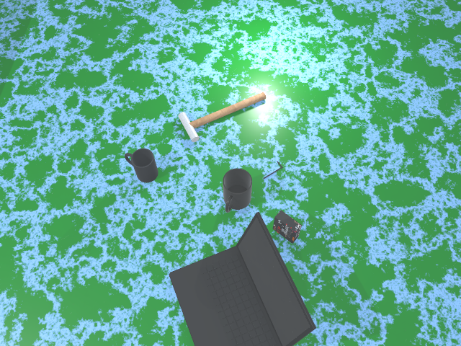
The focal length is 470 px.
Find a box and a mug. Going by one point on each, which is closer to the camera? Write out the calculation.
Box: at (287, 226), depth: about 129.2 cm
Mug: at (143, 160), depth: about 146.1 cm
Compare the depths: 129.2 < 146.1
Closer: box
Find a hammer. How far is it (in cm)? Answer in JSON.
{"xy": [216, 115], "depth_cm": 155.1}
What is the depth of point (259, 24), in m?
1.784
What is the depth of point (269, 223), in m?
1.388
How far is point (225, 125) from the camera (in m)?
1.560
